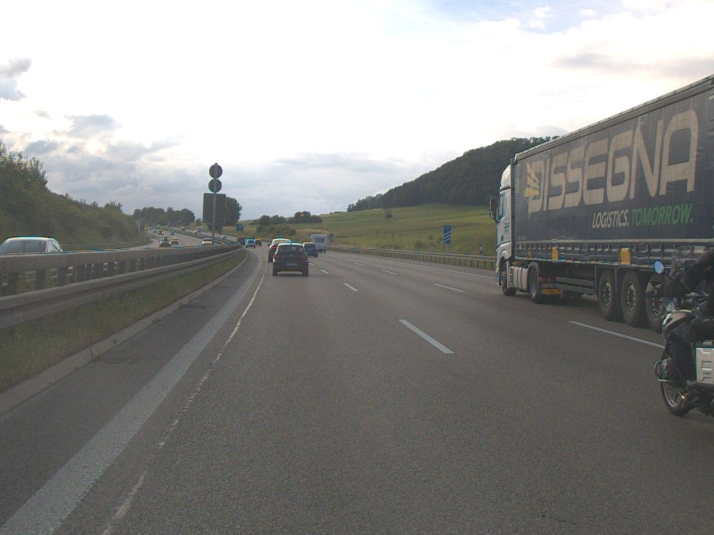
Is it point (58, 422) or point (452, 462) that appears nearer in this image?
point (452, 462)

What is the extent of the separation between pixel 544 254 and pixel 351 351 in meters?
12.0

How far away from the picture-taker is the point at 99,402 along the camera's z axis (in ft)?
30.4

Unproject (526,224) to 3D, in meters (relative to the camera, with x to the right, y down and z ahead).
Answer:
(4.70, -1.15, 26.91)

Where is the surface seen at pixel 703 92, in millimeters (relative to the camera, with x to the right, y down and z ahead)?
(5485, -2642, 15416)

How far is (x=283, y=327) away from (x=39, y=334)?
565 centimetres

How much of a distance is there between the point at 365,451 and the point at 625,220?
1294 centimetres

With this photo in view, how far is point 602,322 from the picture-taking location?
19652 millimetres

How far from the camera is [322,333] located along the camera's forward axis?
1664 cm

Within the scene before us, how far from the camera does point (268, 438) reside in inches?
306

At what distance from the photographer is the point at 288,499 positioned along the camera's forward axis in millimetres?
5870

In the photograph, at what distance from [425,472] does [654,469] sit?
1.63 m

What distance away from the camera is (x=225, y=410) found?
881 centimetres

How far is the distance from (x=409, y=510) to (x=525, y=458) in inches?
64.8

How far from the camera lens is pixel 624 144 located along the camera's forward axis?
757 inches

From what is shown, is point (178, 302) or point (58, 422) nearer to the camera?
point (58, 422)

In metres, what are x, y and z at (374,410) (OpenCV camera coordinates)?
(0.16, 1.28, 9.15)

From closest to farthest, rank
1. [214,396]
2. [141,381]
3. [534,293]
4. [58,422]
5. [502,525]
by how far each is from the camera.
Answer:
[502,525] < [58,422] < [214,396] < [141,381] < [534,293]

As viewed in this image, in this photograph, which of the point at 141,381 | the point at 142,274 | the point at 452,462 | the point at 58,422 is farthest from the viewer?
the point at 142,274

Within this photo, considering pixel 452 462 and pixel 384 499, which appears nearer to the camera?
pixel 384 499

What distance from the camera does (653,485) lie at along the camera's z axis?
637 centimetres

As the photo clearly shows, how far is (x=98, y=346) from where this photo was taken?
1317 cm

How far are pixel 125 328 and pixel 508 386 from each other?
23.7ft
